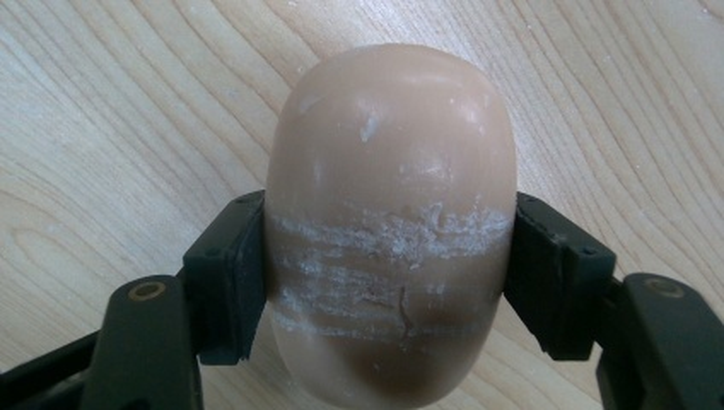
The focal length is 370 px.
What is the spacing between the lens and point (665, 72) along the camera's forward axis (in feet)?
0.385

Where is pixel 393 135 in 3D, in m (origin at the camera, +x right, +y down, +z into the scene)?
(0.006, -0.012, 0.063)

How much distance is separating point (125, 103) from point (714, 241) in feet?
0.704

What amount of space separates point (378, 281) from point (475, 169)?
2.7 cm

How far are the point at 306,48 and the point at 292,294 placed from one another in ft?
0.243

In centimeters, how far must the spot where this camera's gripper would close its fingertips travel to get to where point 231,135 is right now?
5.9

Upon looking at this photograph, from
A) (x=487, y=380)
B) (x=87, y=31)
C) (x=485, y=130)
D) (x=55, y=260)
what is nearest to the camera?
(x=485, y=130)

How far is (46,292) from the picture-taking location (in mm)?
129

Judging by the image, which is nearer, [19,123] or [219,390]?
[19,123]

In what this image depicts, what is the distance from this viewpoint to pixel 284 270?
0.074m

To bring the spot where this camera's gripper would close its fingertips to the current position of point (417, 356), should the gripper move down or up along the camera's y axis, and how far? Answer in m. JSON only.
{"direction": "down", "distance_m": 0.022}

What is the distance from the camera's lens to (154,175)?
0.120 meters

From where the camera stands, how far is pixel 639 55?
0.378ft

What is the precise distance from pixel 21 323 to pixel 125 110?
0.291 ft

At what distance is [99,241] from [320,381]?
0.317 ft

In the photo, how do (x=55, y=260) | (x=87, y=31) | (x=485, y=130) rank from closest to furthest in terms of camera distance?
(x=485, y=130), (x=87, y=31), (x=55, y=260)

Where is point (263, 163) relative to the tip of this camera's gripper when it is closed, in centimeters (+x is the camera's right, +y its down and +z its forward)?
(-4.1, -2.2, 0.9)

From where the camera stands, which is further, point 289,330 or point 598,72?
point 598,72

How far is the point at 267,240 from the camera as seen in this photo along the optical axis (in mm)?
77

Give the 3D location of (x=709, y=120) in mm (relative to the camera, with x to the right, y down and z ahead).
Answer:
(116, -29, 123)

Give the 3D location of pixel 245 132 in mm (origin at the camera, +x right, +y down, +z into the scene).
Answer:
(-37, -24, 119)

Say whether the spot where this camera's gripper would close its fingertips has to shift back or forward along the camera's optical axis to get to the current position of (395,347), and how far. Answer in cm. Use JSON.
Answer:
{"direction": "back", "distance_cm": 4.0}

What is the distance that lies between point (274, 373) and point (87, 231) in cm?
8.3

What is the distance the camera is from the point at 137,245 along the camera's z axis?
12.6 centimetres

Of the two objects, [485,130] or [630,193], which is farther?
[630,193]

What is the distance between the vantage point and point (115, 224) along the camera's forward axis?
0.124m

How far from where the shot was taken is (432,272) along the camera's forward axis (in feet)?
0.227
